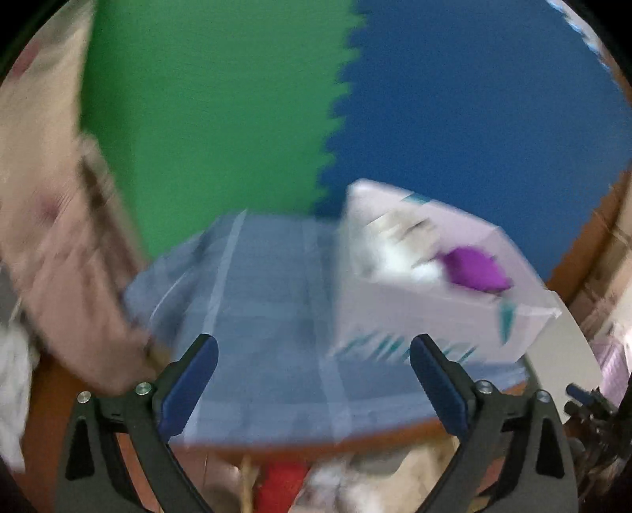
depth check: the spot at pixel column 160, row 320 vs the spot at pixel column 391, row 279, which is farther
The spot at pixel column 160, row 320 is further.
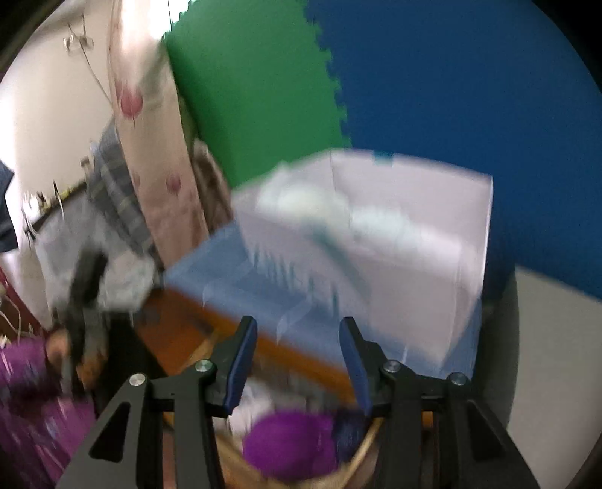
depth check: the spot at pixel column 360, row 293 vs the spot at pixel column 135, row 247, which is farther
The spot at pixel column 135, row 247 is further.
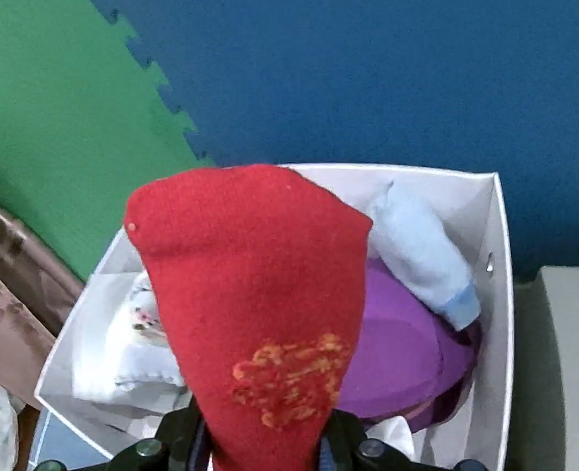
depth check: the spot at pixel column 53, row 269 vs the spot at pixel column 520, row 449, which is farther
The spot at pixel column 53, row 269 is further.
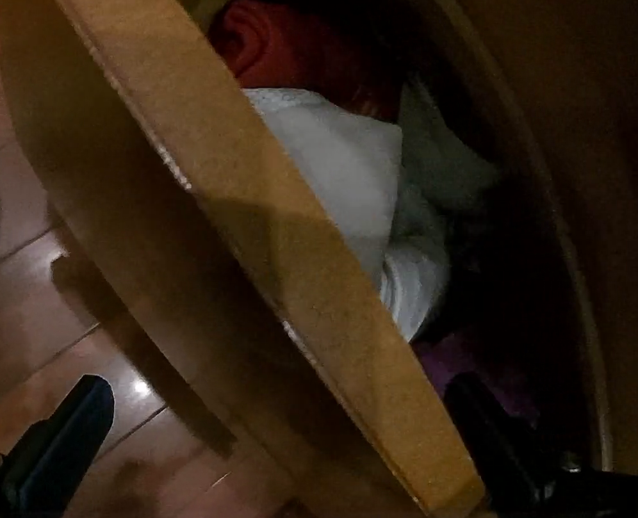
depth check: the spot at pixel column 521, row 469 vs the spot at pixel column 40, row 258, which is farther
The spot at pixel column 40, row 258 is further.
